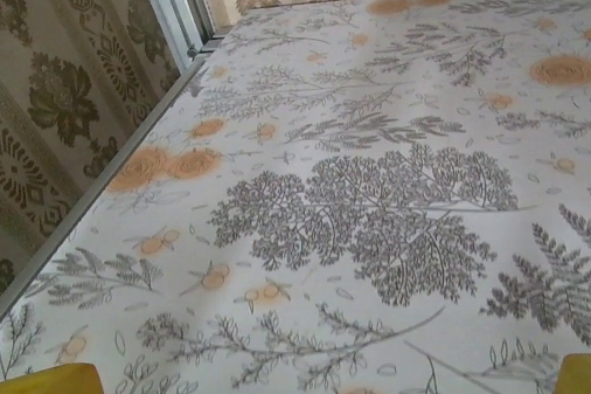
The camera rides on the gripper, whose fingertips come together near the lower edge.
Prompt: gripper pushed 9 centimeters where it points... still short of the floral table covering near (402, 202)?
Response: yep

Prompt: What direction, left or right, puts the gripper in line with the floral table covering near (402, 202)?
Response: right

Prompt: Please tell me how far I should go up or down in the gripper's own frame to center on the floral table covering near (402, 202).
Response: 2.3 centimeters down

